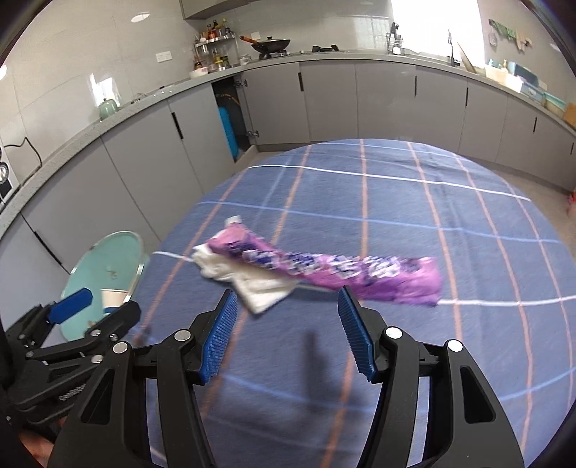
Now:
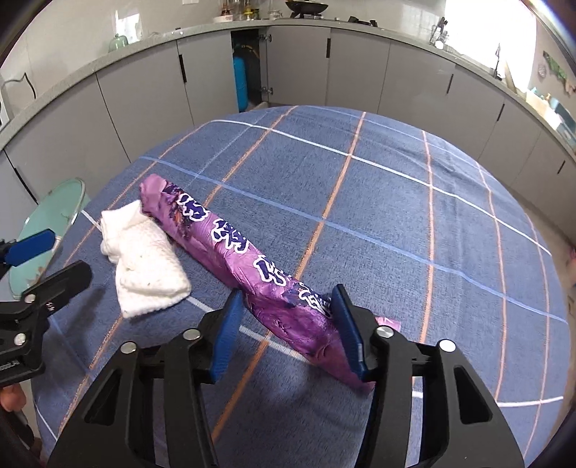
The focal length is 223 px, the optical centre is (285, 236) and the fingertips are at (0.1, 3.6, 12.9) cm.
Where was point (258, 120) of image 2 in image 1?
[288, 161]
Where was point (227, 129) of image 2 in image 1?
[269, 171]
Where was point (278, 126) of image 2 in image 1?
[307, 164]
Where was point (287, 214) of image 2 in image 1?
[341, 221]
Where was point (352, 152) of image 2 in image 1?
[365, 172]
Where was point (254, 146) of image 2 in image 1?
[297, 181]
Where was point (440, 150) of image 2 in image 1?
[424, 153]
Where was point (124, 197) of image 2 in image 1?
[204, 233]
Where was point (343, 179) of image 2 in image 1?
[367, 191]
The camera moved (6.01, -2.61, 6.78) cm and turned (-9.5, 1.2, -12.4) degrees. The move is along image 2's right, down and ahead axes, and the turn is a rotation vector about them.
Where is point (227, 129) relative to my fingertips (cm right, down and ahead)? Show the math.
In image 1: (269, 171)
Lens distortion: too large to triangulate
Estimated depth ≈ 22.5 cm
Right of the camera ≈ -6.5 cm
Down from the camera ≈ -12.1 cm
From the fingertips = (right, down, depth) - fingertips = (-6.5, -12.1, 22.5) - (0.1, 3.6, 12.9) = (-6.6, -15.7, 9.6) cm
Between the fingers? no
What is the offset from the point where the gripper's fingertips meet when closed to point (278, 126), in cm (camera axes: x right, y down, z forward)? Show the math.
In image 1: (307, 164)
Lens distortion: small
Without the rotation = (307, 164) rotated by (9.5, -1.2, 12.4) degrees = (324, 128)
Parallax in x = 324 - 278 = 46 px
Pixels from centre = 324 - 285 = 39 px
Depth = (focal length · move right - pixels from centre · move ahead) / parallax = (223 · 6.01 - 39 · 6.78) / 46 = (1340.23 - 264.42) / 46 = 1075.81 / 46 = 23.4 cm
Right of the camera ≈ -0.7 cm
Down from the camera ≈ -12.6 cm
From the fingertips = (right, down, depth) - fingertips = (-0.7, -12.6, 23.4) - (0.1, 3.6, 12.9) = (-0.8, -16.2, 10.5) cm
Between the fingers? no
